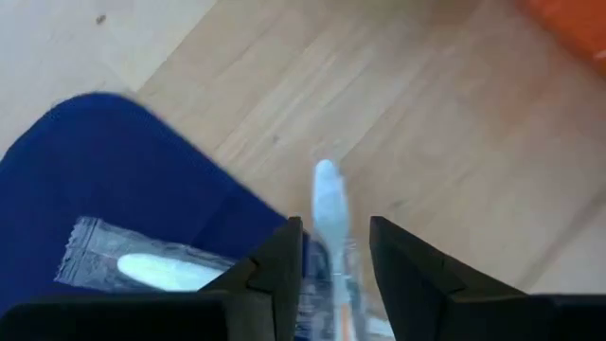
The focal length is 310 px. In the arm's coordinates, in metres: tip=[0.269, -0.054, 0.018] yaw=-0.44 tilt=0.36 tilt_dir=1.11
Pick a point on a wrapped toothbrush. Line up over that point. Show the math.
Wrapped toothbrush: pixel (328, 213)
Where the gripper would land: (328, 217)
Offset right in the image ≈ 0.000 m
Offset up in the image ≈ 0.002 m
Image right, in the arm's axes = (cos(yaw), sin(yaw)) = (cos(-0.44), sin(-0.44)) = (0.905, -0.426)
Image up, in the arm's axes = (-sin(yaw), cos(yaw)) = (0.426, 0.905)
Move = offset right * image right + offset up * image up = 0.000 * (0.905, -0.426) + 0.002 * (0.426, 0.905) = (0.001, 0.002) m
Goal = tip + move = (0.269, -0.054) + (0.001, 0.002) = (0.270, -0.052) m
Length of the move = sqrt(0.001^2 + 0.002^2) = 0.002 m
Lined up before moving (within 0.02 m)? 0.002 < 0.02, so yes
